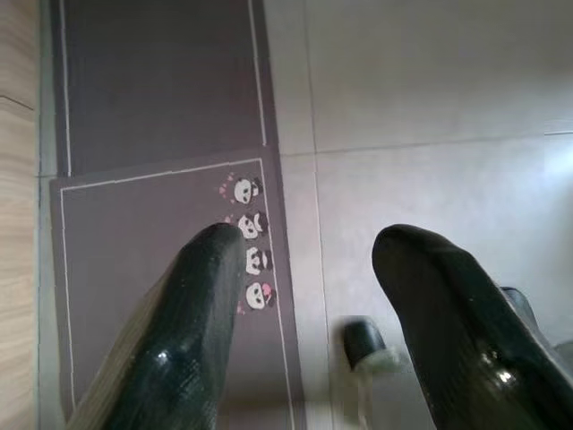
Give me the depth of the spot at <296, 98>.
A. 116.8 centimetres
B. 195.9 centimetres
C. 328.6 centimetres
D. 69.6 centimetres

D

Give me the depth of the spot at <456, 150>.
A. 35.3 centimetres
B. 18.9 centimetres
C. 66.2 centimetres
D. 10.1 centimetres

C

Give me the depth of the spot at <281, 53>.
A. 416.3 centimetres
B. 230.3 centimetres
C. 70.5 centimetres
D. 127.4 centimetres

C

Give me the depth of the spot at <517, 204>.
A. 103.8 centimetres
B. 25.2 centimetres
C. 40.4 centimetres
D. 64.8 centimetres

D

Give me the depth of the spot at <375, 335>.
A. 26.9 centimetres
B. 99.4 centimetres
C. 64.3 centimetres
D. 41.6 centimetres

C

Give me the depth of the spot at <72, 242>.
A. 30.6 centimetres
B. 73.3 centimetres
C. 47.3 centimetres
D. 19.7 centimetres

B

